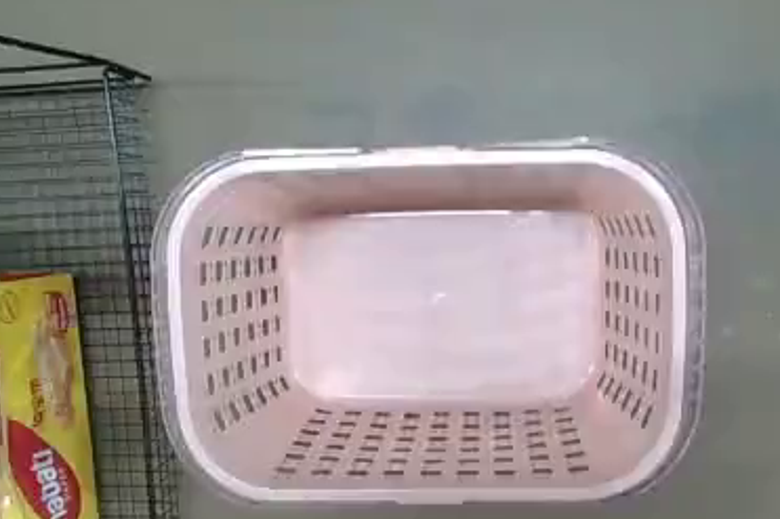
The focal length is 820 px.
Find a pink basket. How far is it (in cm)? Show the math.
Position in the image: (425, 471)
Edge pixels: (154, 329), (703, 320)
Size in pixels = √((703 − 154)² + (329 − 320)²) = 549 px
True size ≈ 29.9 cm
Distance = focal length × true size ÷ size in pixels = 820 × 29.9 ÷ 549 = 44.7 cm
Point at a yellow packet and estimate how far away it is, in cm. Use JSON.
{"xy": [22, 429], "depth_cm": 56.4}
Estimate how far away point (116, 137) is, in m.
0.606
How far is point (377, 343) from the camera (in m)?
0.617
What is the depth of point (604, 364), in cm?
59.1
